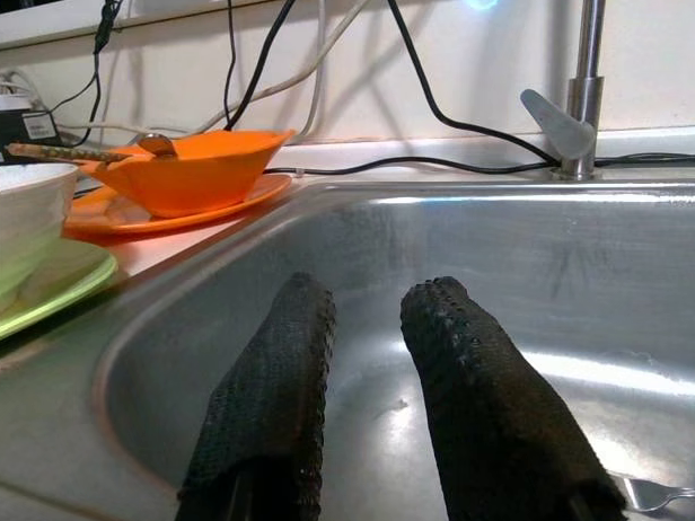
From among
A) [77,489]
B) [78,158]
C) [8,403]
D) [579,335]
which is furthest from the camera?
[579,335]

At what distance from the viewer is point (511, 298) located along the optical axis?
0.419 metres

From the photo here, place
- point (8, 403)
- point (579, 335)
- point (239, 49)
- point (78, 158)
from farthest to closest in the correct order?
1. point (239, 49)
2. point (579, 335)
3. point (78, 158)
4. point (8, 403)

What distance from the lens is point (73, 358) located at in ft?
0.630

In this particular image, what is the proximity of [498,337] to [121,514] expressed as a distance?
0.338ft

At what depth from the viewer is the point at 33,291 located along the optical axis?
23.4 cm

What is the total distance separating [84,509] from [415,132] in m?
0.474

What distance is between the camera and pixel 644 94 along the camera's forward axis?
1.379 feet

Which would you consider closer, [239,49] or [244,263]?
[244,263]

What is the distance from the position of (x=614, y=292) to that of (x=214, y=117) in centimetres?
47.2

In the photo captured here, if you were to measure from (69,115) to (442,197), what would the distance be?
60.3 cm

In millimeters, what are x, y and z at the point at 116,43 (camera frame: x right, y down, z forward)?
(-315, -296, 608)

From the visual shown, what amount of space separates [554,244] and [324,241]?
20.2 centimetres

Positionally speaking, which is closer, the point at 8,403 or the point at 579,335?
the point at 8,403

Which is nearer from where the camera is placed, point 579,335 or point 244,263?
point 244,263

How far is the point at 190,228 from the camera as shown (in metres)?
0.379

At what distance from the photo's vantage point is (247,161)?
36.9cm

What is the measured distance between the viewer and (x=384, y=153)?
0.522m

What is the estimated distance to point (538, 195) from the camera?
1.279 ft

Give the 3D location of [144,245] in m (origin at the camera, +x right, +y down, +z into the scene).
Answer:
(-0.156, -0.012, 0.344)

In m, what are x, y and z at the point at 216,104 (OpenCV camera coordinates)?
(-0.169, -0.201, 0.577)

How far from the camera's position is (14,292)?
0.747ft

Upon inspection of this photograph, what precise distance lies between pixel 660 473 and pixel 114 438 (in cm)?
37.1
